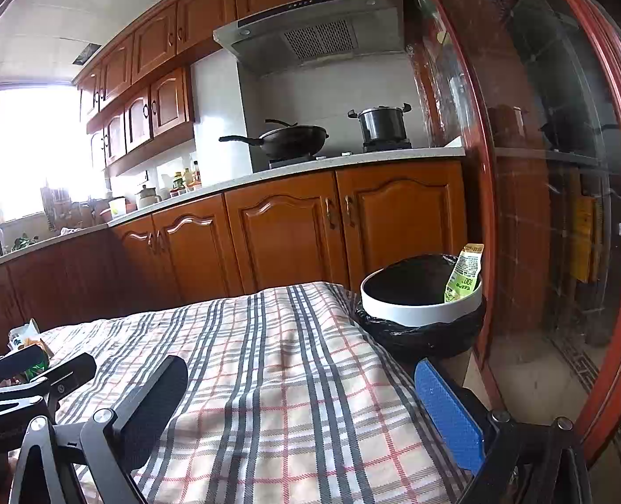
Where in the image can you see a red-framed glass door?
[559, 196]

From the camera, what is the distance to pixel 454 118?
1.016 metres

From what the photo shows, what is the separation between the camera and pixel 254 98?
1354 mm

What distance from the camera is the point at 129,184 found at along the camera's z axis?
1.825 metres

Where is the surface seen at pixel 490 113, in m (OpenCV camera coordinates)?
(0.536, -0.430, 0.601)

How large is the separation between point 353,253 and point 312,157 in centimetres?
47.8

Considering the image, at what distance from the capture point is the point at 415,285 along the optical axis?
49.4 cm

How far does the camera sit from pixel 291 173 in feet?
3.151

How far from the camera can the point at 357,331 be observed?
0.332 meters

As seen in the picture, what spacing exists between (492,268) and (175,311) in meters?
0.913

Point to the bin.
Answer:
(420,304)

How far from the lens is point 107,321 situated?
1.550ft

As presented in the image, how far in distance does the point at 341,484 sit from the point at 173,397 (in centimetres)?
13.3

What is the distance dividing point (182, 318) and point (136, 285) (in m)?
1.127

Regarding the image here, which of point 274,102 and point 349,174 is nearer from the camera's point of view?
point 349,174

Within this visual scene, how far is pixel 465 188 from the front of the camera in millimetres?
902

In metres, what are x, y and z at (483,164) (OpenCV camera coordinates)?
(0.616, -0.329, 0.794)

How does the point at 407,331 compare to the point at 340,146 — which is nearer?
the point at 407,331

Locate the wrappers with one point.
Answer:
[28, 338]

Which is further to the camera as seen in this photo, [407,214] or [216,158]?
[216,158]
